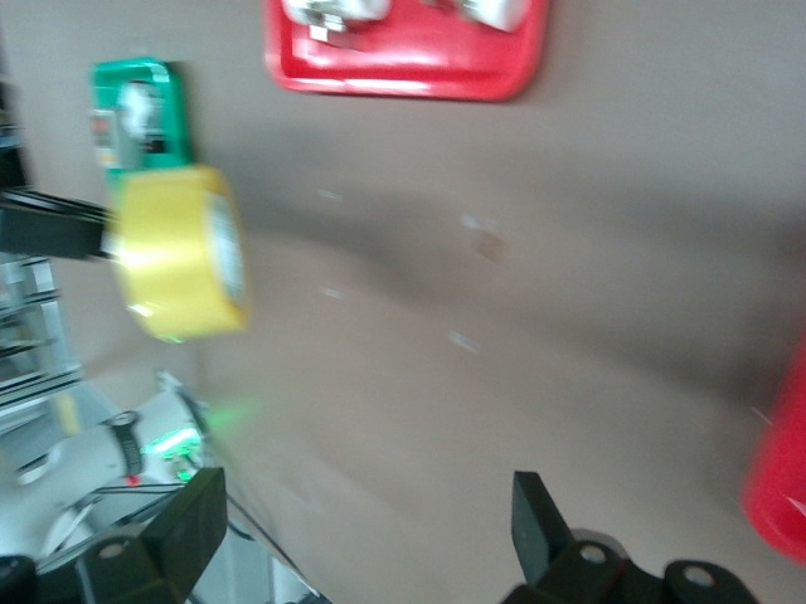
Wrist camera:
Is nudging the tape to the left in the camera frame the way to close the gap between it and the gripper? No
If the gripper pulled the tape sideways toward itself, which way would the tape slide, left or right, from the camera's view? Right
